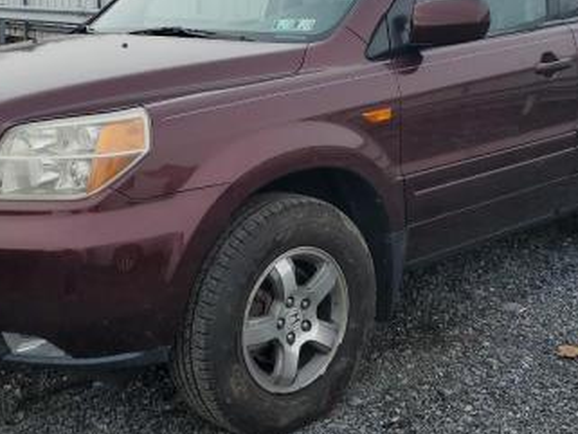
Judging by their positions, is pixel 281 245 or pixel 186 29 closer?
pixel 281 245

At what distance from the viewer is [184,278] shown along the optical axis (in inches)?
103

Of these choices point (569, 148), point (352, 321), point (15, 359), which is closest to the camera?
point (15, 359)

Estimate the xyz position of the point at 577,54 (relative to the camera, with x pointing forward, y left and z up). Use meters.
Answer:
(3.90, -1.32, 0.74)

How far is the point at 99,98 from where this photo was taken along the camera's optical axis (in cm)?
260

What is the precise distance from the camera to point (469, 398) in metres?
3.24

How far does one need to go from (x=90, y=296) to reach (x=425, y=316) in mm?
1934

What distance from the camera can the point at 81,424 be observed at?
10.1ft

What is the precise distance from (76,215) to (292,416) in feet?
3.40

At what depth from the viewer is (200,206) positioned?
260 centimetres

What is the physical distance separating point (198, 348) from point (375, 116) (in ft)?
3.42

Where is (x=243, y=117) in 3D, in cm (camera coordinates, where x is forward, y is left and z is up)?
(274, 14, 32)

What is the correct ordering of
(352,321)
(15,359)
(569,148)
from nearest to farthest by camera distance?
(15,359)
(352,321)
(569,148)

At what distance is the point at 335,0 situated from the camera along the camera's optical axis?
3258 mm

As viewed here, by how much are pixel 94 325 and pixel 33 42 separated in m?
1.66

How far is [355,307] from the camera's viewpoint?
3094mm

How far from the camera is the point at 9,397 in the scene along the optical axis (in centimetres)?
326

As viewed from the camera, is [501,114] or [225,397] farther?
[501,114]

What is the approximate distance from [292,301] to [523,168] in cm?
136

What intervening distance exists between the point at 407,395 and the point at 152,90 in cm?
149

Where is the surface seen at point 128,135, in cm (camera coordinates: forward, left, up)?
(255, 47, 24)

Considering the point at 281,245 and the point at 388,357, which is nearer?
the point at 281,245

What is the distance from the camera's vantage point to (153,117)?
2585 millimetres
